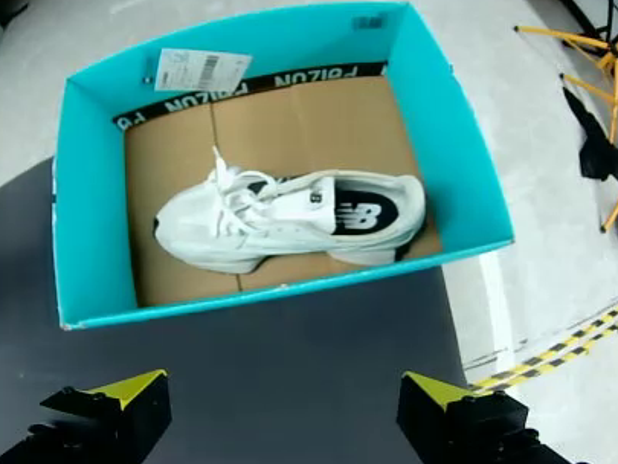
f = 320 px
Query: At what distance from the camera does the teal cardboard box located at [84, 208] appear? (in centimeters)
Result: around 28.5 centimeters
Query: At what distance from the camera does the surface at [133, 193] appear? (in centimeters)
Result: around 39.2 centimeters
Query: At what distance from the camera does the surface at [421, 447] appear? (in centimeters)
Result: around 8.3 centimeters
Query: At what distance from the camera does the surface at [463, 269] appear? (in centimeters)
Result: around 39.1 centimeters
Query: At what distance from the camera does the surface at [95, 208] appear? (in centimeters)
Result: around 30.7 centimeters
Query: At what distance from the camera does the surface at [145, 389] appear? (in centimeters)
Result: around 8.1 centimeters
